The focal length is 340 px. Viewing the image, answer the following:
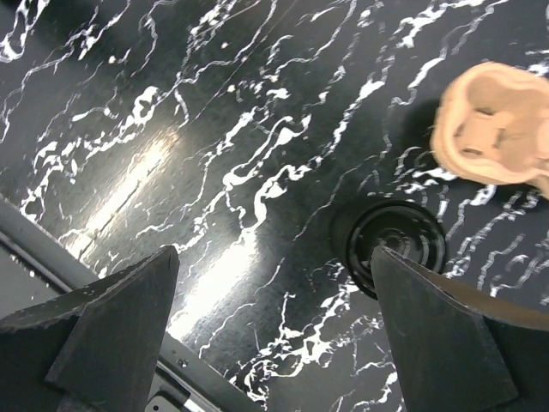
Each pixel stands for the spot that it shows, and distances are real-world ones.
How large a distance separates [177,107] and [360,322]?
0.32 metres

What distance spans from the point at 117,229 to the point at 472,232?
1.323 feet

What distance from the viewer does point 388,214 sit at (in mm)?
290

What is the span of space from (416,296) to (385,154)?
11.86 inches

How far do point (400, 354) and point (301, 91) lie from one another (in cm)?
31.8

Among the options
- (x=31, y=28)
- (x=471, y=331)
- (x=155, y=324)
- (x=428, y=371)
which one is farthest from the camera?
(x=31, y=28)

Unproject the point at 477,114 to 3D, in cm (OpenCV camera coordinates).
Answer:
(21.2, -10.1, 35.3)

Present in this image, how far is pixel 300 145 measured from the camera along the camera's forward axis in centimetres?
37.7

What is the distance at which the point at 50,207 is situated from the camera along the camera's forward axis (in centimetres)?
37.3

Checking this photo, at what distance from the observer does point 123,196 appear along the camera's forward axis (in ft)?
1.23

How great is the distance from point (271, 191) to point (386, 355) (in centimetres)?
22.9

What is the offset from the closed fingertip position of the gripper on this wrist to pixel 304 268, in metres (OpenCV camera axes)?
(0.032, 0.047, 0.230)

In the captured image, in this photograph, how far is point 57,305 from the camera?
3.24 inches

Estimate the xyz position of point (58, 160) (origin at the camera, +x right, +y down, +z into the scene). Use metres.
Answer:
(-0.245, -0.054, 0.372)

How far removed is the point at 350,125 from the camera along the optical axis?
1.239 ft

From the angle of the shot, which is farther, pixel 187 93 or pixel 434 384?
pixel 187 93

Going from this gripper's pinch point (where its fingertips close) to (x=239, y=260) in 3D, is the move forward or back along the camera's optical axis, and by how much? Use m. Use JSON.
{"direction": "forward", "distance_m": 0.229}

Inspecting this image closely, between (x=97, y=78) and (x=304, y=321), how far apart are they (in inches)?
14.11

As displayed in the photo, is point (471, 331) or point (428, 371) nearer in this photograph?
point (471, 331)

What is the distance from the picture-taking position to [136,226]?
375 millimetres

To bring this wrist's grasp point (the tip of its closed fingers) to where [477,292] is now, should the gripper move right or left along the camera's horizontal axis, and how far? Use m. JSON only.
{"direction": "right", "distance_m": 0.058}

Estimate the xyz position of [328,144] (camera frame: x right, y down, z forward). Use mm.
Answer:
(57, -73, 378)

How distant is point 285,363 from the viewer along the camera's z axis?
0.38 metres

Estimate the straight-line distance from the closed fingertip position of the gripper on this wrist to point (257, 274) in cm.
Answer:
23.6

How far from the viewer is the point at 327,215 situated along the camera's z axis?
0.38 meters

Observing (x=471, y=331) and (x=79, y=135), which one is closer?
(x=471, y=331)

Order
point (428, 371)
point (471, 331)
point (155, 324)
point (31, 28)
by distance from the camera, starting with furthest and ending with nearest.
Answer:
point (31, 28) → point (155, 324) → point (428, 371) → point (471, 331)
